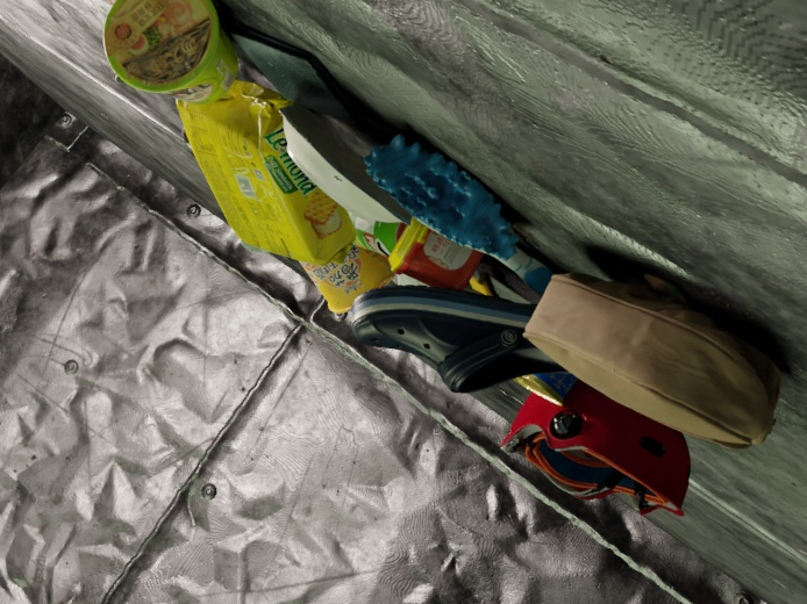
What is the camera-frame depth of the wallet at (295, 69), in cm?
100.4
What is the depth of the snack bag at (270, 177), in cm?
118.3
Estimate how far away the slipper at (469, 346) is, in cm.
104.4
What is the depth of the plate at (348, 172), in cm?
102.9
